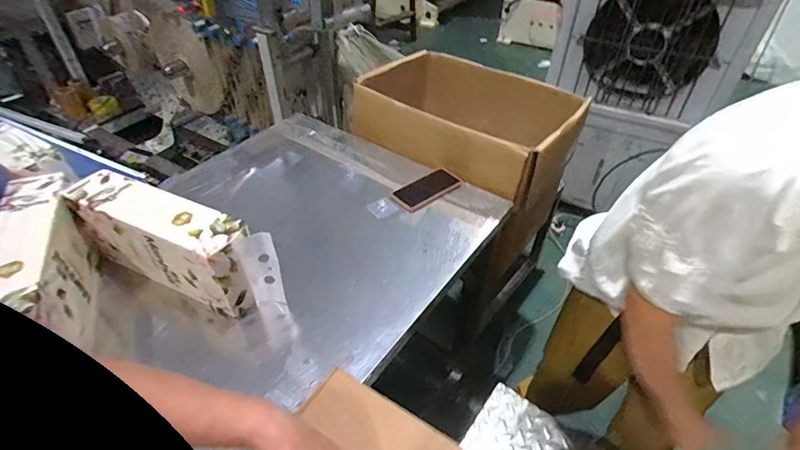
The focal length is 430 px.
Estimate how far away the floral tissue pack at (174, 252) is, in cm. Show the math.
Opposite edges: (61, 193), (286, 301)
Physical span across the line of sight ≈ 45.3 cm
Apparent span = √((286 - 61)² + (301 - 193)²) = 250 px
Depth = focal length × physical span / apparent span = 430 × 45.3 / 250 = 77.9 cm
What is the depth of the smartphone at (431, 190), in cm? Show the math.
Opposite edges: (398, 204), (453, 174)
Physical span across the line of sight ≈ 14.8 cm
Apparent span = √((453 - 398)² + (204 - 174)²) = 63 px
Depth = focal length × physical span / apparent span = 430 × 14.8 / 63 = 101.0 cm
